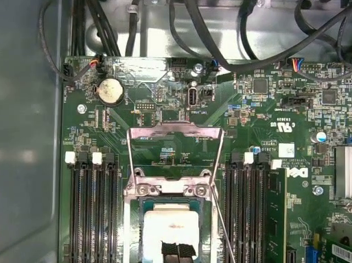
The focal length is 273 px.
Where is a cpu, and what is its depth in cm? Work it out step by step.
Location: (173, 231)
Endpoints: (142, 235), (199, 235)
Apparent span = 199 - 142 = 57 px
Real span ≈ 4.5 cm
Depth = focal length · real span / apparent span = 273 · 4.5 / 57 = 21.6 cm
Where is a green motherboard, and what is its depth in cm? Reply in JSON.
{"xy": [258, 114], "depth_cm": 22.4}
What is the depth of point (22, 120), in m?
0.163
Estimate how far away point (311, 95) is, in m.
0.222
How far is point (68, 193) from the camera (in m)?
0.219
